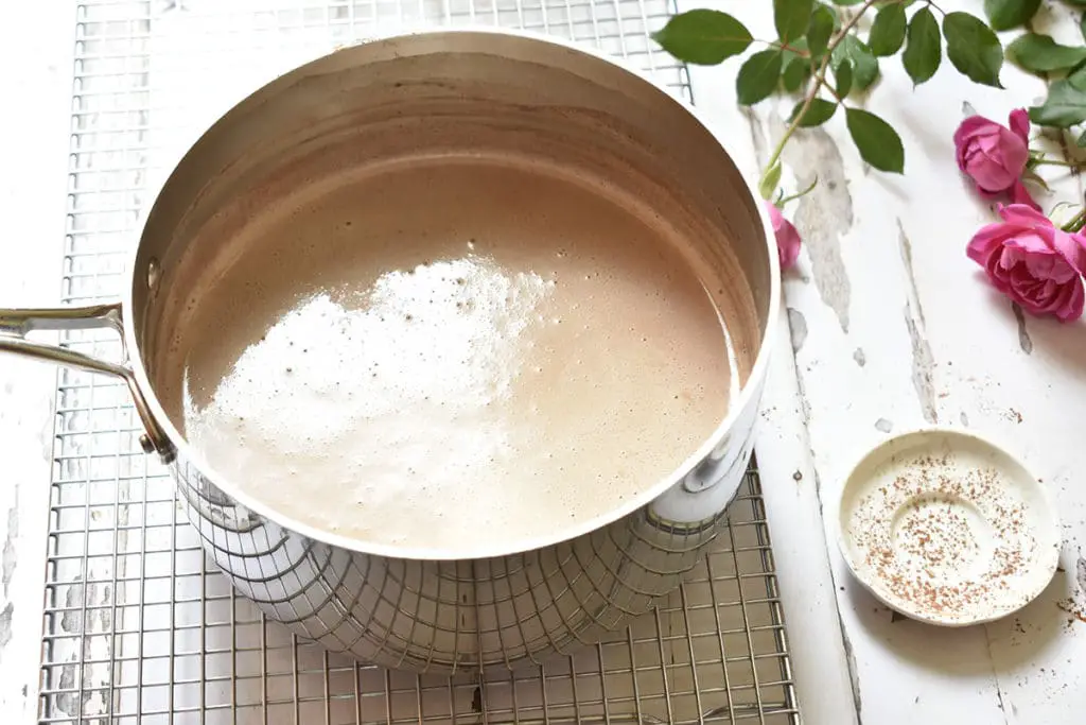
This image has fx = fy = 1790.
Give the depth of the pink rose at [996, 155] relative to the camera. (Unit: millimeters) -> 679 mm
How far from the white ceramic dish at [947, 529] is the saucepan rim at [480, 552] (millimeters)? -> 198 mm
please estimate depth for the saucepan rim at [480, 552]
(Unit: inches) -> 20 in
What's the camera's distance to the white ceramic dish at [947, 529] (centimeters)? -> 64 cm
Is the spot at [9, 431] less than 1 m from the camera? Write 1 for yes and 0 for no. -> 1
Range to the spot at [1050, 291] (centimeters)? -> 66 cm
